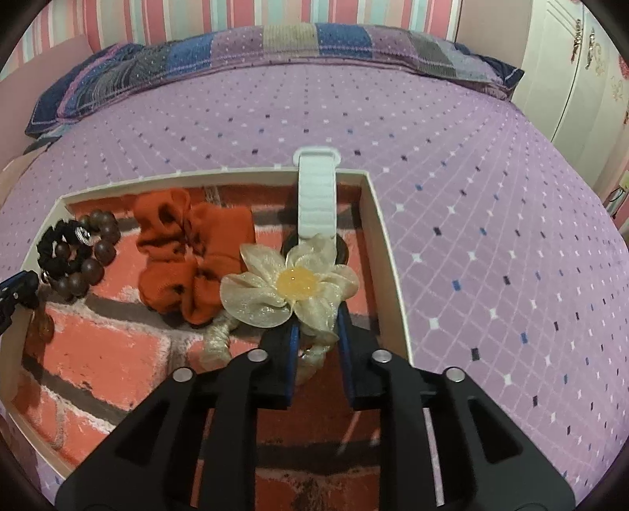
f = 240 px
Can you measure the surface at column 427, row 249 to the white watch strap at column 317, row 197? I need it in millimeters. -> 98 mm
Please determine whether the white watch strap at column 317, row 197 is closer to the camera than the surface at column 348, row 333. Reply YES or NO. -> NO
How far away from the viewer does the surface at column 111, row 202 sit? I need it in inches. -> 6.7 in
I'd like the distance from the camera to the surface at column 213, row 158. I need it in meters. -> 0.230 m
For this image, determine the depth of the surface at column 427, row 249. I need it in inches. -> 6.7 in
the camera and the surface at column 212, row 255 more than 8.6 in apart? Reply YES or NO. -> NO
